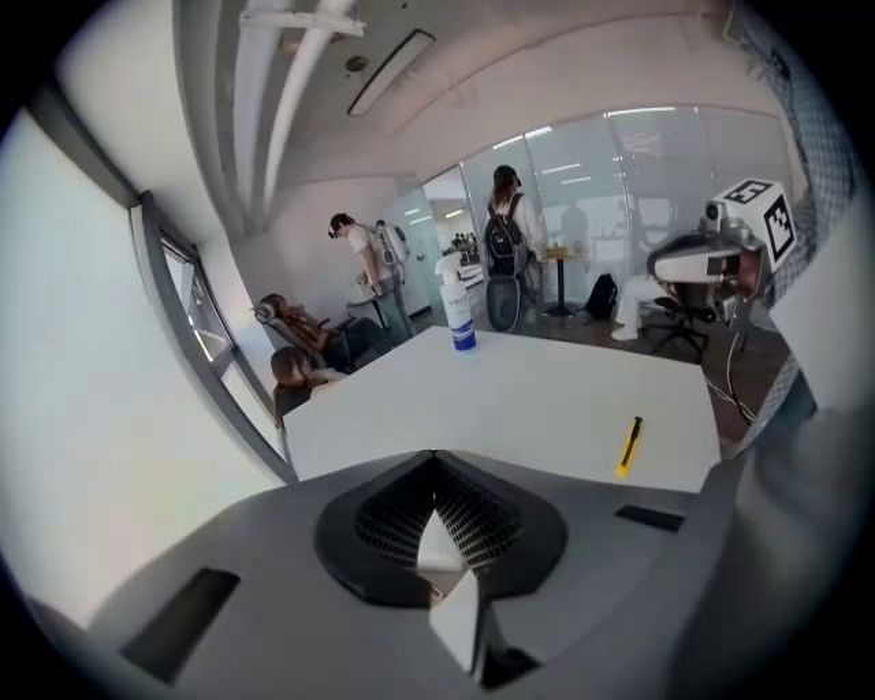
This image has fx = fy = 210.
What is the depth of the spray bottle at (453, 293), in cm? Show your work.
Actual size: about 23.7 cm
Opposite edges: (446, 255), (464, 351)
Size in pixels = sqrt((464 - 446)^2 + (351 - 255)^2) = 98 px
Depth = focal length * actual size / size in pixels = 210 * 23.7 / 98 = 50.8 cm
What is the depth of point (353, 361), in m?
1.717
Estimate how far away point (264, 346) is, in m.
1.410
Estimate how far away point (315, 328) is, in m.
1.675
